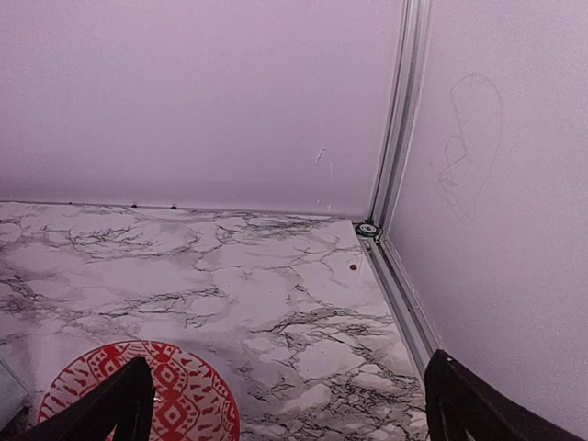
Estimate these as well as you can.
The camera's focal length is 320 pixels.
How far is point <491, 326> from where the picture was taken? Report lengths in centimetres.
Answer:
24.0
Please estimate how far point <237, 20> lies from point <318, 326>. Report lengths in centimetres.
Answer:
39.4
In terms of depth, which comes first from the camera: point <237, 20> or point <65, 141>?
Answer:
point <237, 20>
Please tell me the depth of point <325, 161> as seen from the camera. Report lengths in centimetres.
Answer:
48.1
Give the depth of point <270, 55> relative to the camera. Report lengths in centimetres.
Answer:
40.1
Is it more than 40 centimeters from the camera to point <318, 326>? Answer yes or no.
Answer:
No
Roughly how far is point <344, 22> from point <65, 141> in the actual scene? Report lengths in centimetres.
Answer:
47.7
